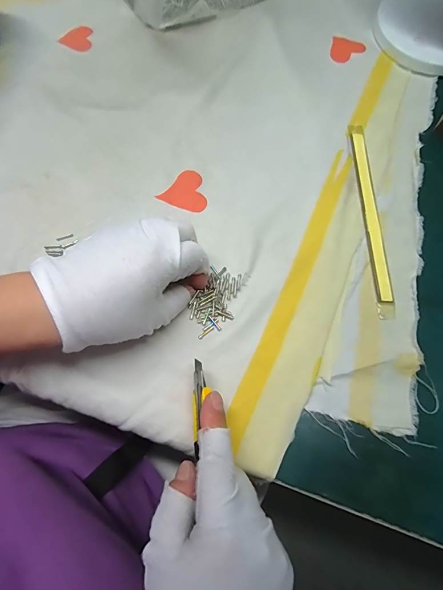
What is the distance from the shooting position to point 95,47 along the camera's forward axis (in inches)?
15.33

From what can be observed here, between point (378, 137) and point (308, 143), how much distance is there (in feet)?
0.245

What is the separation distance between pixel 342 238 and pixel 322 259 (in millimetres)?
29

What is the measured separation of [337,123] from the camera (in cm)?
34.7

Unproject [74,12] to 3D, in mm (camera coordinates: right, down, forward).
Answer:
(-182, -349, 412)

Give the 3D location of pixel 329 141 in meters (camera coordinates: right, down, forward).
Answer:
(0.110, -0.156, 0.337)

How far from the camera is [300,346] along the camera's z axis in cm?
26.9

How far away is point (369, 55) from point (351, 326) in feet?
1.064

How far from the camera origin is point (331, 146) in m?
0.335

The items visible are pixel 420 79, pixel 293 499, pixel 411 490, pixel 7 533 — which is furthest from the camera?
pixel 293 499

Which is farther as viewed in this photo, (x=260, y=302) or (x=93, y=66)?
(x=93, y=66)

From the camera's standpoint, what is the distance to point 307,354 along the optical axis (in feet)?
0.877

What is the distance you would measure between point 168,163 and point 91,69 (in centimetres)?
16.1

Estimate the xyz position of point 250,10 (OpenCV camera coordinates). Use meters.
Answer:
(0.036, -0.347, 0.407)

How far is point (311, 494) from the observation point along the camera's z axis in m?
0.241

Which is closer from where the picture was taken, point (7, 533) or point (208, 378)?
point (7, 533)

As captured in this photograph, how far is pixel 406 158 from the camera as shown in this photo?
0.336 meters

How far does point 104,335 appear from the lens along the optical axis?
8.57 inches

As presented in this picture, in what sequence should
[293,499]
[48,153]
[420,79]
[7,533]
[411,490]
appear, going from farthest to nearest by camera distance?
[293,499] > [420,79] > [48,153] > [411,490] > [7,533]

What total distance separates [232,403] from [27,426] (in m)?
0.257

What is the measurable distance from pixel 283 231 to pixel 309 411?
0.155 m

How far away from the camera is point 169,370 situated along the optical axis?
26.0 cm

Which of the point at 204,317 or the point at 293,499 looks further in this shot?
the point at 293,499
